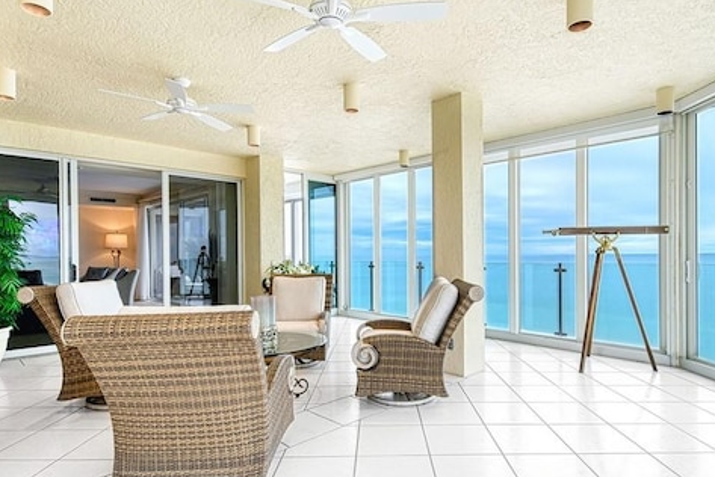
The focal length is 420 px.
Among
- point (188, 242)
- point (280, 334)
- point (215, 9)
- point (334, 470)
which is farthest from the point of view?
point (188, 242)

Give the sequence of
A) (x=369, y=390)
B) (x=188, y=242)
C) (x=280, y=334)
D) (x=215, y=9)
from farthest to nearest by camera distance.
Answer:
(x=188, y=242)
(x=280, y=334)
(x=369, y=390)
(x=215, y=9)

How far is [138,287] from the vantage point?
637 cm

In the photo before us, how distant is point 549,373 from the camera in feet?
12.8

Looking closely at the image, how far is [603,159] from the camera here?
4.75 meters

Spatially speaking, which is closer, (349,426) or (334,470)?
(334,470)

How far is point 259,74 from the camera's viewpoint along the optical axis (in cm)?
360

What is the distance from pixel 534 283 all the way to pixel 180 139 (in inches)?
197

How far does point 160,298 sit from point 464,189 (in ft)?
15.4

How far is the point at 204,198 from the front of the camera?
21.7ft

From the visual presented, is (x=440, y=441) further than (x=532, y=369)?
No

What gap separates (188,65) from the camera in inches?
134

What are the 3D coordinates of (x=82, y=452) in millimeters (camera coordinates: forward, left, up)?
(2554, 1601, -1255)

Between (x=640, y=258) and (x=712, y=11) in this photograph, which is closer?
(x=712, y=11)

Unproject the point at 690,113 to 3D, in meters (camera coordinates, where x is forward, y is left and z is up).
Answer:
(4.05, -3.34, 1.25)

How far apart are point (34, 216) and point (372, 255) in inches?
186

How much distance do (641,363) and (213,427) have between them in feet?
14.2

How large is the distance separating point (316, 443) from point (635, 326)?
395cm

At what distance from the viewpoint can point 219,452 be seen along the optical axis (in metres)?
1.98

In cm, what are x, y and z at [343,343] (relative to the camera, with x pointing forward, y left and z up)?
(551, 16, -138)

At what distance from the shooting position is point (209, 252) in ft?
22.0

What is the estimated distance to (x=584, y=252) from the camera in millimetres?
4806

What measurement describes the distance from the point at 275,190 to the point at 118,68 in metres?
3.35
